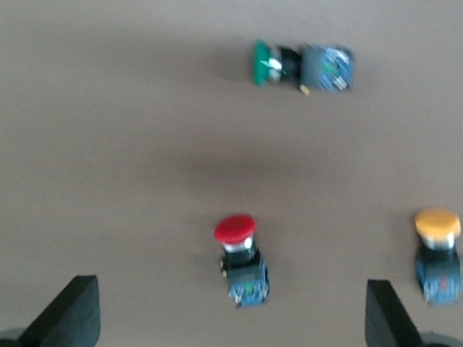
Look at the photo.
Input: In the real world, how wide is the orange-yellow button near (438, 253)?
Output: about 3.9 cm
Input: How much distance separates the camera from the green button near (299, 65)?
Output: about 37.0 cm
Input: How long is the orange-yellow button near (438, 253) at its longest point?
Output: about 8.7 cm
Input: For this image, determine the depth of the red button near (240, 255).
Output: about 40.6 cm
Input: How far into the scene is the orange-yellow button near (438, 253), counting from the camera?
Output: about 41.6 cm
